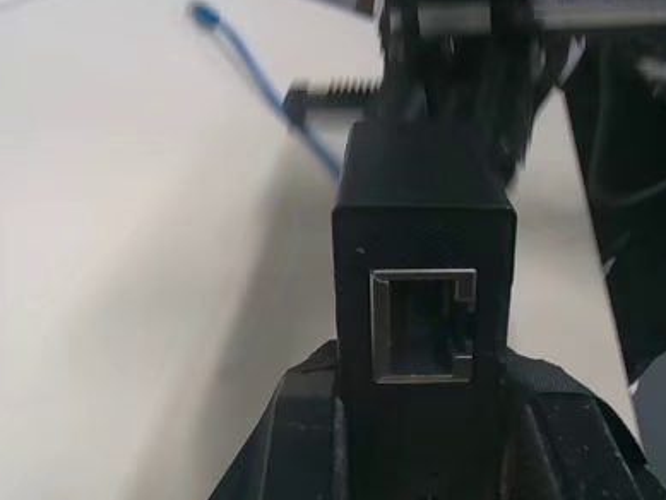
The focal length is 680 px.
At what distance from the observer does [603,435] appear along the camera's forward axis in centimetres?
6.9

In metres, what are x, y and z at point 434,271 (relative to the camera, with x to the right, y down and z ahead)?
(0.012, 0.003, 0.079)

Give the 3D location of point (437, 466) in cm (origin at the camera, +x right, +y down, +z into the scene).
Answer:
(1.3, 2.7, 8.1)

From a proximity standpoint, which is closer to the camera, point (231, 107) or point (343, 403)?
point (343, 403)

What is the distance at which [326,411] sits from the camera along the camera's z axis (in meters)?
0.08

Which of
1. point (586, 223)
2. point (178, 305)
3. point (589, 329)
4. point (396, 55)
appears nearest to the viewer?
point (396, 55)

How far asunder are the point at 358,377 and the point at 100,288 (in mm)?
179

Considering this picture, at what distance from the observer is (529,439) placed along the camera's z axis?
2.86 inches

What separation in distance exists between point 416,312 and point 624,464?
28 mm

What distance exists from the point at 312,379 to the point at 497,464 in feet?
0.08

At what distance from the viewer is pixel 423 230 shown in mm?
79

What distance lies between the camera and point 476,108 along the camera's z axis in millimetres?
178

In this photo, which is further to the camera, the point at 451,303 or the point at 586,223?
the point at 586,223

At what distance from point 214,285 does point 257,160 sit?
0.355 feet

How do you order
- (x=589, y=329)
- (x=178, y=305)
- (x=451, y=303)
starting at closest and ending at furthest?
(x=451, y=303), (x=178, y=305), (x=589, y=329)

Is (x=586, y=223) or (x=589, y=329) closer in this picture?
(x=589, y=329)

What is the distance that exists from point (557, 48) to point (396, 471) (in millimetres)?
136

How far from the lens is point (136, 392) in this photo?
0.21 m

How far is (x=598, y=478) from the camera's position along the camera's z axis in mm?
63

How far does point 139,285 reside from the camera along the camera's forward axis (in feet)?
0.81

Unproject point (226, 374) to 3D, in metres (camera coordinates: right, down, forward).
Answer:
(-0.035, 0.041, 0.223)

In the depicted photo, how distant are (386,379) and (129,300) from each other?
0.576 ft

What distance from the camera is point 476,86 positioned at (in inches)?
7.04
